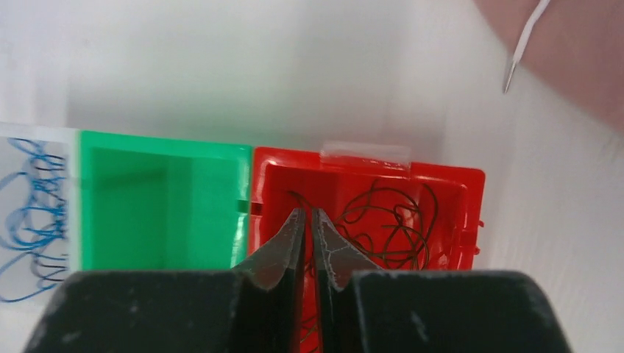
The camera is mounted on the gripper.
Q1. How far does the camera sit from pixel <605, 142>?
A1. 20.4 centimeters

Q2. is pixel <38, 265> more distant from the lens than pixel <316, 59>
(Y/N)
A2. Y

Q3. dist pixel <85, 56> to pixel <465, 148>?
A3. 33.2 centimeters

